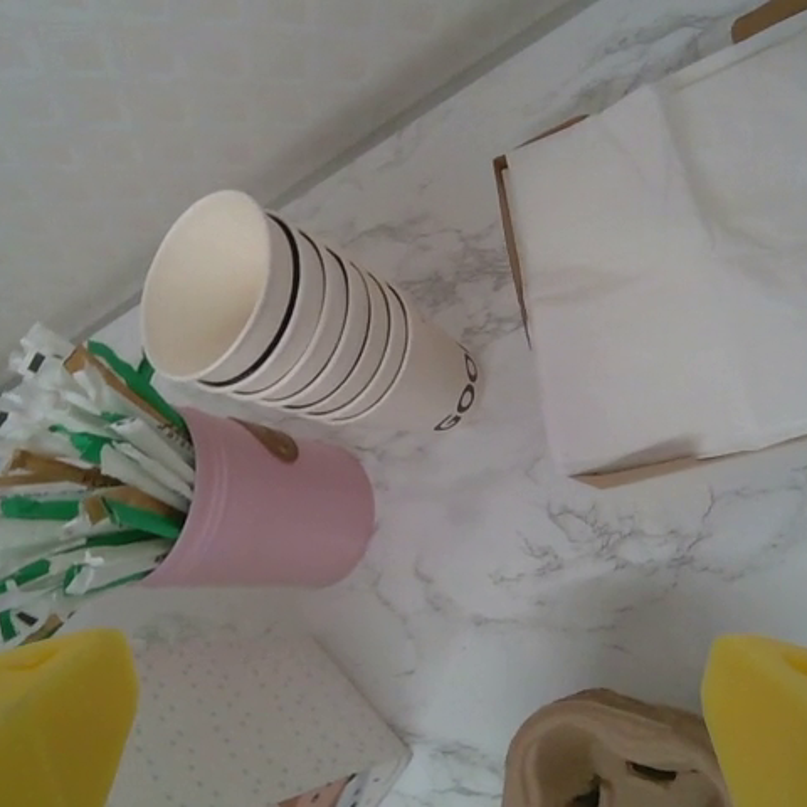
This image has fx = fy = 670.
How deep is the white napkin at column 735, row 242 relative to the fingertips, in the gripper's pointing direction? 26 centimetres.
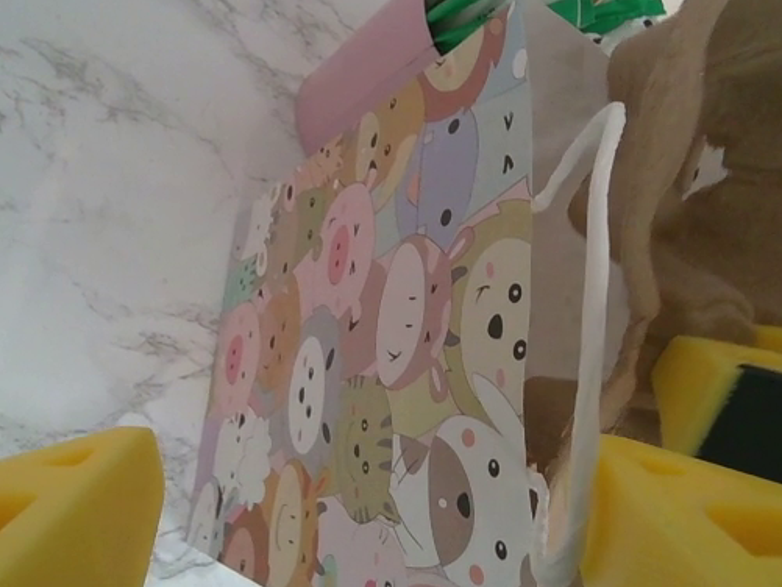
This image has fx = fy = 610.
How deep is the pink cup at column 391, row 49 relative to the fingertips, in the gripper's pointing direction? 30 centimetres.
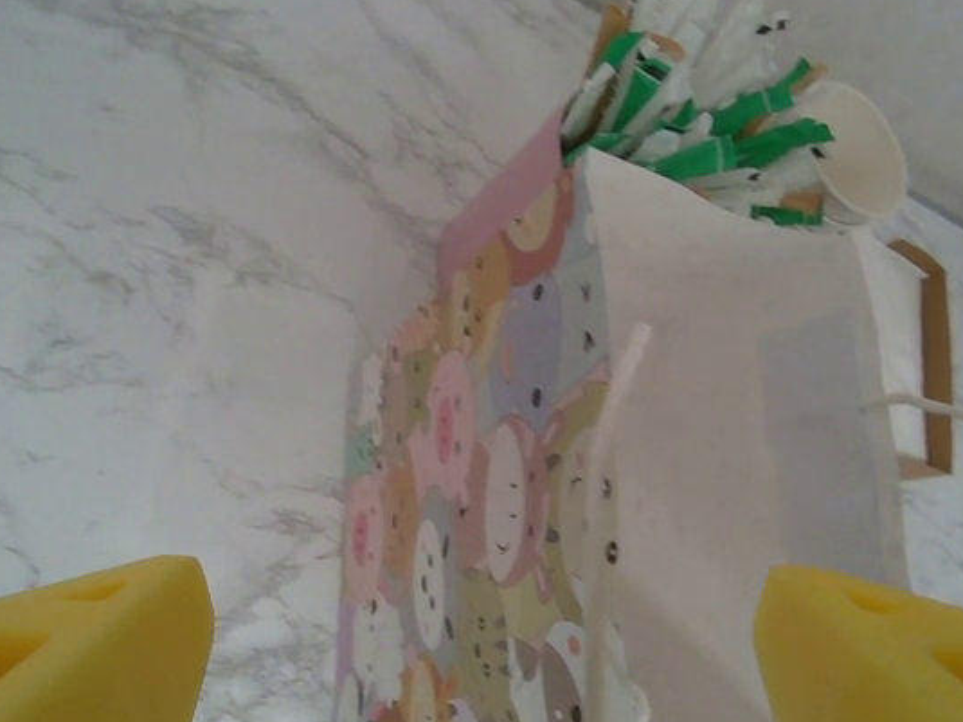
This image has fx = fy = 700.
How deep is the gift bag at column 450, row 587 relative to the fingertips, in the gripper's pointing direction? 12 centimetres.
